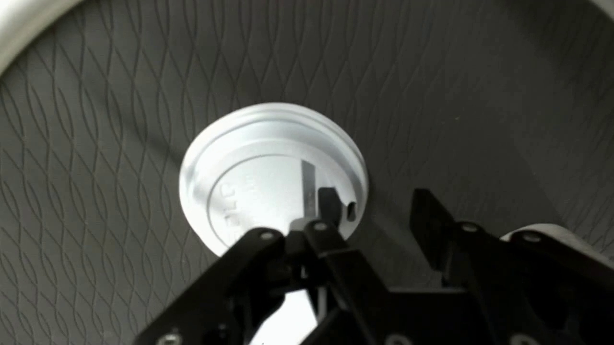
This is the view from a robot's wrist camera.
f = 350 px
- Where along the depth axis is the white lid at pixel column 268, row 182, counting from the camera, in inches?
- 6.0 inches
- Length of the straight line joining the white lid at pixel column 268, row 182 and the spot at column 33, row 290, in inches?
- 6.4 inches
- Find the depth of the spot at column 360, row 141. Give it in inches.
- 6.6 inches
